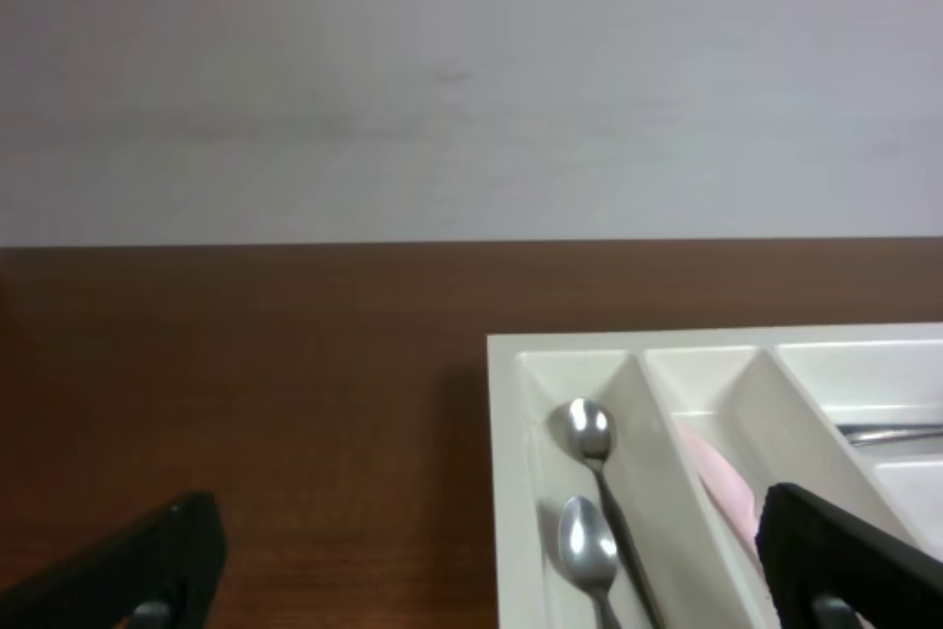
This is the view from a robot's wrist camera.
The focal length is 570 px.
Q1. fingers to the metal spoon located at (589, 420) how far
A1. about 25.2 centimeters

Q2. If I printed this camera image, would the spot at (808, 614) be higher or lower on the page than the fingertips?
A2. lower

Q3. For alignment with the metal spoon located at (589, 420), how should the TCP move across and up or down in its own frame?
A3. 5.6 centimeters to the right, then 13.3 centimeters down

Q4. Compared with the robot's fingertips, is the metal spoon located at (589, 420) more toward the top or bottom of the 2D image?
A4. top

